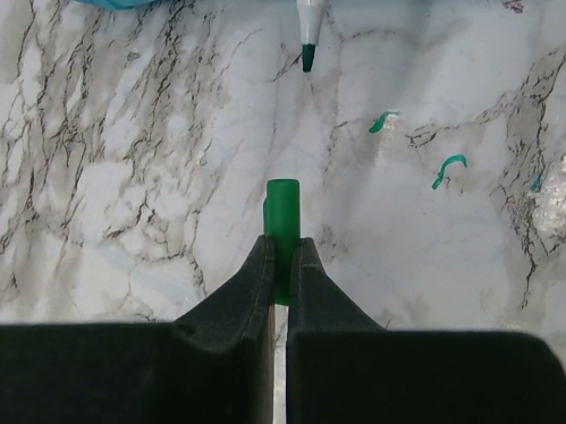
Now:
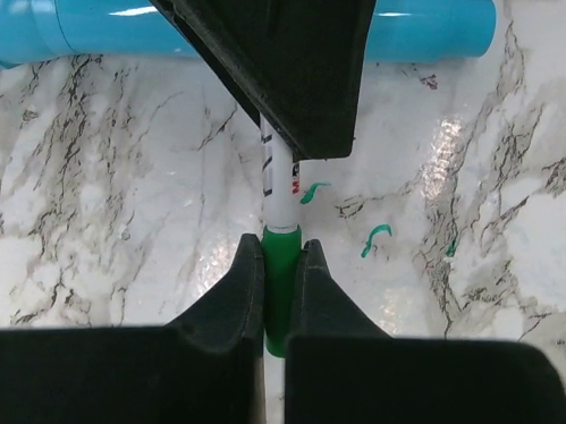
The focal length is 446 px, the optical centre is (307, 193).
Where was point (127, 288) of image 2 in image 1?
[200, 210]
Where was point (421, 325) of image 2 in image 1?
[499, 267]
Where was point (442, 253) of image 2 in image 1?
[526, 187]
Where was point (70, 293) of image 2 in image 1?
[152, 212]
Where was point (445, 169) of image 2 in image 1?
[530, 96]
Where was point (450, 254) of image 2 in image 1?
[536, 189]
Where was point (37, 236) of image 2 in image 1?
[130, 161]
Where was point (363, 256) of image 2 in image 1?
[434, 188]
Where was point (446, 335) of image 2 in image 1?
[529, 280]
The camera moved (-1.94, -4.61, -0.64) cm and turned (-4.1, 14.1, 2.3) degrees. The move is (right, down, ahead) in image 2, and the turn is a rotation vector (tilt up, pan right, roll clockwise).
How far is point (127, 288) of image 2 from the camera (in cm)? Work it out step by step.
Same point in image 1: (200, 210)
Lens distortion: small
With the camera's turn undone = (200, 210) rotated by (4.1, -14.1, -2.3) degrees = (74, 185)
Disparity in y = 185 - 288 = -103 px
Pixels from centre = 185 - 193 = -8 px
Depth = (focal length * move down - pixels from centre * move ahead) / disparity = (446 * (-4.61) - (-8) * (-0.64)) / (-103) = (-2056.06 - 5.12) / (-103) = -2061.18 / (-103) = 20.0 cm
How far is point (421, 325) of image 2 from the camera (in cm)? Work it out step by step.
Same point in image 1: (499, 267)
Lens distortion: small
With the camera's turn undone = (499, 267) rotated by (4.1, -14.1, -2.3) degrees = (380, 225)
Disparity in y = 225 - 325 = -100 px
Pixels from centre = 225 - 193 = 32 px
Depth = (focal length * move down - pixels from centre * move ahead) / disparity = (446 * (-4.61) - 32 * (-0.64)) / (-100) = (-2056.06 - (-20.48)) / (-100) = -2035.58 / (-100) = 20.4 cm
